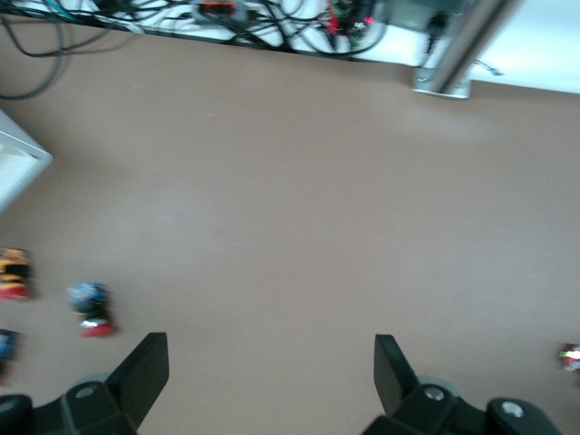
Q: At what distance from the camera does the spot at pixel 362,281 appear?
A. 181 centimetres B. 51 centimetres C. 97 centimetres
A: B
Q: What distance separates the spot at pixel 317,333 from the camera?
A. 100 centimetres B. 51 centimetres C. 26 centimetres
A: B
Q: Estimate the distance between the camera and the spot at pixel 253,143.
A. 106 centimetres B. 382 centimetres C. 56 centimetres D. 201 centimetres
A: C
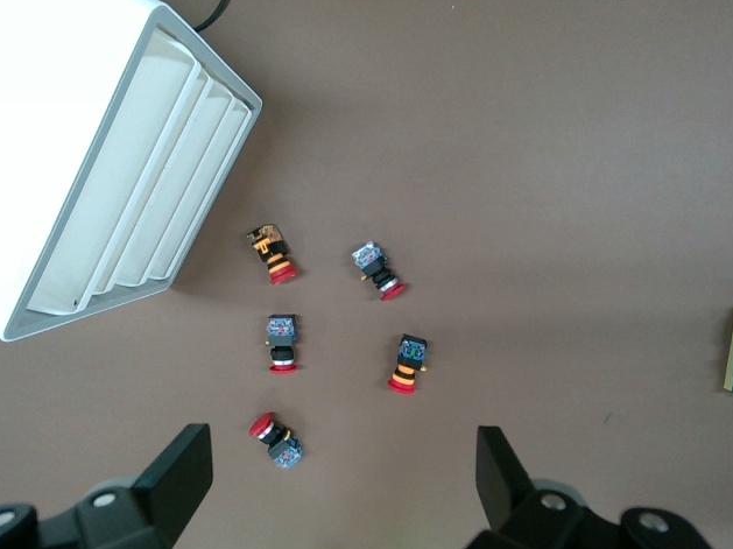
Q: At what distance from the camera does the spot at pixel 659,488 appear?
A. 11 centimetres B. 36 centimetres C. 20 centimetres D. 65 centimetres
A: D
Q: What distance separates the spot at pixel 369,262 from the camera?
A. 563 centimetres B. 125 centimetres C. 265 centimetres D. 59 centimetres
A: D
Q: Estimate the distance between the camera and the spot at pixel 42,63.
A. 8 centimetres B. 4 centimetres C. 16 centimetres D. 32 centimetres
A: D
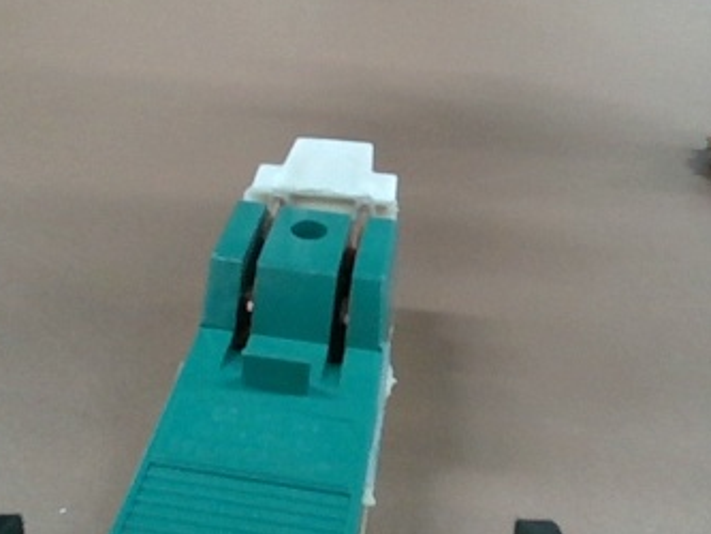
Q: At what distance from the camera does the spot at pixel 336,278 appear?
A. 47 centimetres B. 18 centimetres C. 74 centimetres D. 29 centimetres
A: B
Q: What distance separates the spot at pixel 340,203 from the camera?
A. 21 centimetres B. 13 centimetres C. 60 centimetres D. 35 centimetres
A: A
Q: Estimate the distance between the camera and the spot at pixel 261,332.
A. 79 centimetres B. 38 centimetres C. 19 centimetres
A: C
